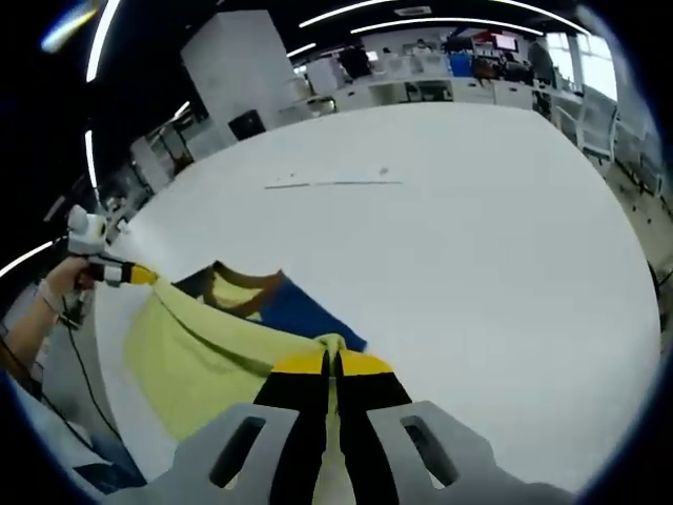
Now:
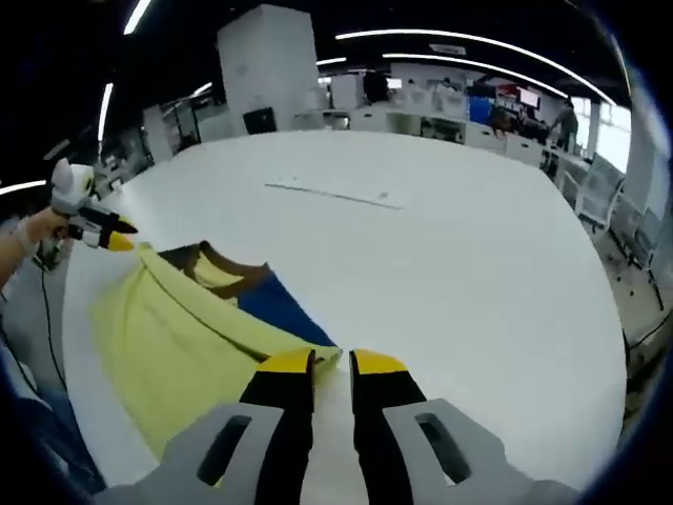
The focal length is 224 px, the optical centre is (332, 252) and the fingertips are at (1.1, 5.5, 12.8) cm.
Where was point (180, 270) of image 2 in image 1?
[197, 298]
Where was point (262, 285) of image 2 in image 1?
[281, 293]
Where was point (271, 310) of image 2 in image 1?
[294, 316]
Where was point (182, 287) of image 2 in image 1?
[200, 317]
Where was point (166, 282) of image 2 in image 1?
[184, 316]
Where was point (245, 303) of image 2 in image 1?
[267, 315]
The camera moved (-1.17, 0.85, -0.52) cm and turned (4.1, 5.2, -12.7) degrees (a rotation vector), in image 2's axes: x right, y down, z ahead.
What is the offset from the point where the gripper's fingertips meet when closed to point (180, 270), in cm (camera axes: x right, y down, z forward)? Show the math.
Match in image 1: (197, 298)
Lens distortion: too large to triangulate
Depth by eye ≈ 25.5 cm
Right of the camera ≈ -20.9 cm
Down from the camera ≈ 2.5 cm
Offset = (right, down, depth) − fingertips = (-20.9, 2.5, 25.5) − (1.1, 5.5, 12.8) = (-22.0, -3.0, 12.7) cm
Would the fingertips close on that exact spot? no
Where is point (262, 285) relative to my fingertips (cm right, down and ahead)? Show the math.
Match in image 1: (281, 293)
Lens distortion: too large to triangulate
Depth by eye ≈ 22.3 cm
Right of the camera ≈ -7.3 cm
Down from the camera ≈ 3.4 cm
Offset = (right, down, depth) − fingertips = (-7.3, 3.4, 22.3) − (1.1, 5.5, 12.8) = (-8.4, -2.1, 9.5) cm
Would the fingertips close on that exact spot? no
